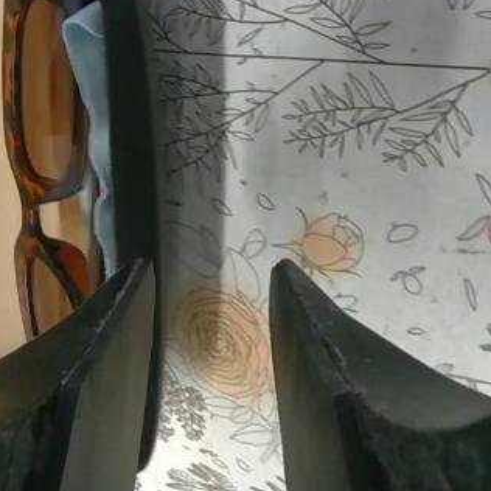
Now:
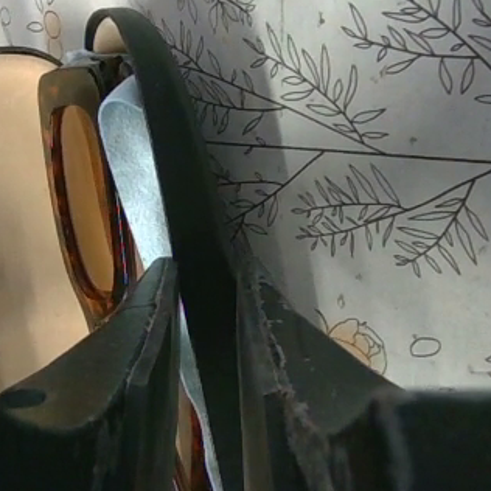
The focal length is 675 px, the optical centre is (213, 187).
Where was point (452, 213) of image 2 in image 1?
[442, 113]
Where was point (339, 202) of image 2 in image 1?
[333, 107]
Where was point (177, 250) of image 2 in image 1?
moved
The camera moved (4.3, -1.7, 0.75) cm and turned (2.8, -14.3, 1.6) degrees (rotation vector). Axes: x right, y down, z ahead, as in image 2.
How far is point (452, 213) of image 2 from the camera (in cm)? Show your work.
In image 1: (442, 113)
Lens distortion: small
Corrected for the turn = (442, 113) rotated by (-2.8, 14.3, -1.6) degrees = (648, 129)
Disparity in x = 648 − 452 = 196 px
Pixels from centre = 648 − 213 = 435 px
Depth = (focal length × move right − pixels from centre × move ahead) / disparity = (675 × 4.3 − 435 × 0.75) / 196 = (2902.5 − 326.25) / 196 = 2576.25 / 196 = 13.1 cm
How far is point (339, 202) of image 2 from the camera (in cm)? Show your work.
In image 1: (333, 107)
Lens distortion: small
Corrected for the turn = (333, 107) rotated by (-2.8, 14.3, -1.6) degrees = (516, 129)
Disparity in x = 516 − 339 = 177 px
Pixels from centre = 516 − 213 = 303 px
Depth = (focal length × move right − pixels from centre × move ahead) / disparity = (675 × 4.3 − 303 × 0.75) / 177 = (2902.5 − 227.25) / 177 = 2675.25 / 177 = 15.1 cm
